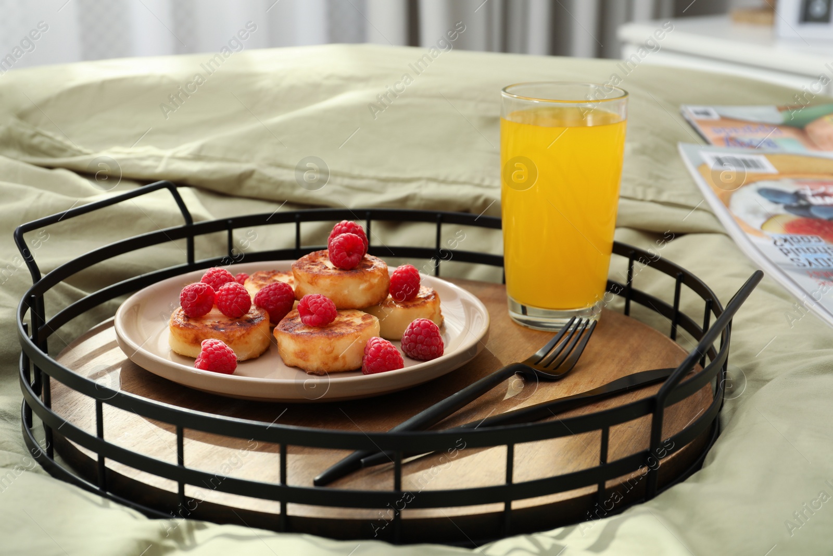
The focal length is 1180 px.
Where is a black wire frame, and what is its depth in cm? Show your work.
Location: (354, 441)
Edge pixels: (24, 361), (719, 396)
Size in pixels = √((719 - 24)² + (396 - 361)²) = 696 px
Physical size ≈ 32.7 cm
Distance = focal length × physical size / size in pixels = 1180 × 32.7 / 696 = 55.4 cm
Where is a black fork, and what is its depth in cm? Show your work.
Location: (530, 369)
Edge pixels: (312, 482), (595, 326)
Size in pixels = √((595 - 312)² + (482 - 326)²) = 323 px
Physical size ≈ 18.1 cm
Distance = focal length × physical size / size in pixels = 1180 × 18.1 / 323 = 66.1 cm
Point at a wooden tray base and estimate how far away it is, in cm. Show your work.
Location: (381, 414)
Edge pixels: (57, 449), (706, 434)
Size in pixels = √((706 - 57)² + (449 - 434)²) = 649 px
Physical size ≈ 32.5 cm
Distance = focal length × physical size / size in pixels = 1180 × 32.5 / 649 = 59.1 cm
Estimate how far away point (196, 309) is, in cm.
65.6
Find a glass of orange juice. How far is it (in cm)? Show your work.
Location: (559, 197)
Edge pixels: (551, 329), (566, 83)
Size in pixels = √((566 - 551)² + (329 - 83)²) = 246 px
Physical size ≈ 15.4 cm
Distance = focal length × physical size / size in pixels = 1180 × 15.4 / 246 = 73.9 cm
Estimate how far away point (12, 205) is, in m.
0.850
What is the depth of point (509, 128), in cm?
74.7
